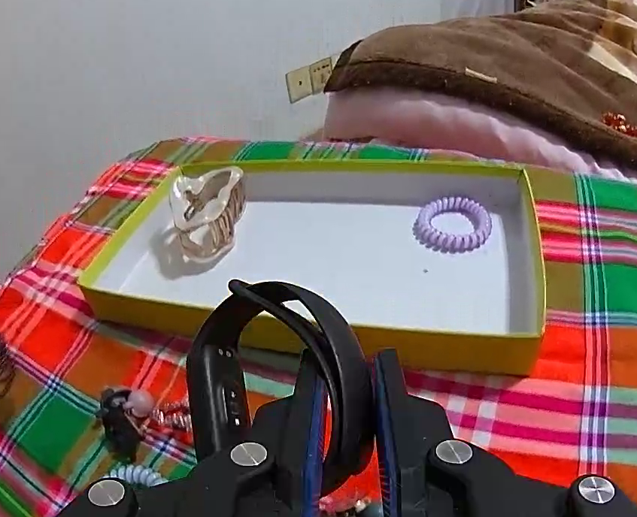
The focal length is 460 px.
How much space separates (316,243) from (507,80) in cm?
33.4

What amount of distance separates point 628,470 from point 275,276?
235 millimetres

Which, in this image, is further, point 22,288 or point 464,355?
point 22,288

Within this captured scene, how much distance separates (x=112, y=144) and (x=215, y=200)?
0.802 meters

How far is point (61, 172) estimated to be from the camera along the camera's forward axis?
90.3cm

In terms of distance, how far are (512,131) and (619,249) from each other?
0.231m

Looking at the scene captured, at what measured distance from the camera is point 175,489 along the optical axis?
7.5cm

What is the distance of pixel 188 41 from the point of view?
991 mm

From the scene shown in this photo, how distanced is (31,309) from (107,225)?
10.6 cm

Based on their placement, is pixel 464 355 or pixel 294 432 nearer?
pixel 294 432

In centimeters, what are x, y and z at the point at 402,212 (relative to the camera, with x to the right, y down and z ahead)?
(6.1, -3.3, 33.1)

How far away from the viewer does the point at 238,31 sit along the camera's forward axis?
1.070 m

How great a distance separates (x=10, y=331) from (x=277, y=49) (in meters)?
1.092

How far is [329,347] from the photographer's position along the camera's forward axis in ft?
0.368

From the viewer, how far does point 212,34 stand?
1.024 metres

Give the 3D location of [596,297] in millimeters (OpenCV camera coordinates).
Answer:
(165, 24, 240)

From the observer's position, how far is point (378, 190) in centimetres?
34.1

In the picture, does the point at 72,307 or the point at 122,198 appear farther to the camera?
the point at 122,198

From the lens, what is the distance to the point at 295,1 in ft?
3.754

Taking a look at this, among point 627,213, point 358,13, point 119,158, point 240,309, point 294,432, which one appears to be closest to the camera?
point 294,432

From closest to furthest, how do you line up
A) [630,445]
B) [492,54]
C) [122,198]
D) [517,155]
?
[630,445]
[122,198]
[517,155]
[492,54]

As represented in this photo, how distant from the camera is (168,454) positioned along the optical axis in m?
0.215

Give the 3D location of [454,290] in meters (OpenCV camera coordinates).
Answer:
(0.081, 0.019, 0.266)
